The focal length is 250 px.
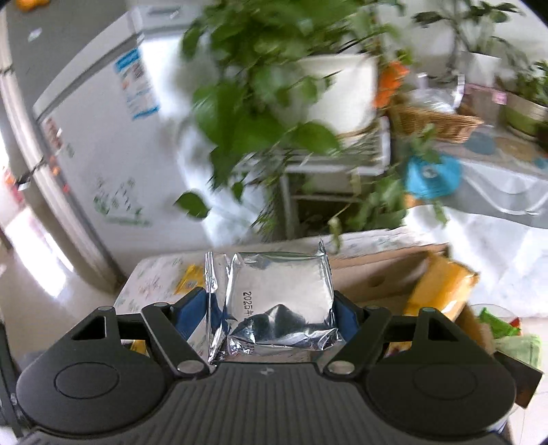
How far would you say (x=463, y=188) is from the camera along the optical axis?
0.335 metres

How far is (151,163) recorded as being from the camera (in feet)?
1.287

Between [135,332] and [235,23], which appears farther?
[235,23]

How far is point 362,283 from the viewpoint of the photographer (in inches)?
11.41

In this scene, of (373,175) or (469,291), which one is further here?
(373,175)

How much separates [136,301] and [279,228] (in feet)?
1.454

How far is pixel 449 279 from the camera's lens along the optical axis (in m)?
0.211

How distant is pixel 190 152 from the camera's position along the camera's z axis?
0.390 meters

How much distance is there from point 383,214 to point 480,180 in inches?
7.82

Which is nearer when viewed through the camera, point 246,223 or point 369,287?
point 369,287

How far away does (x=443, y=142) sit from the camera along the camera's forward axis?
0.362m

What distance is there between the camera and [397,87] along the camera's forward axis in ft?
1.167

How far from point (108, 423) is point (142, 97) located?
0.396 m

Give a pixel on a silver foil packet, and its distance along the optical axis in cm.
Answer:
(277, 298), 11.8 cm

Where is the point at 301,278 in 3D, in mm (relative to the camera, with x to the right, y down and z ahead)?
(17, 22, 123)

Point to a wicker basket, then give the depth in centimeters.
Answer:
(442, 123), 34.0 centimeters

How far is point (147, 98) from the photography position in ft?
1.005

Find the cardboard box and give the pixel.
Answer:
(373, 274)

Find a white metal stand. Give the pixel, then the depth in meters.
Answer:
(336,164), 0.332 meters

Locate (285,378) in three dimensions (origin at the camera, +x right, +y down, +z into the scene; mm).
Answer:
(5, 34, 53)

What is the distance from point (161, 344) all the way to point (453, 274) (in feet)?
0.887
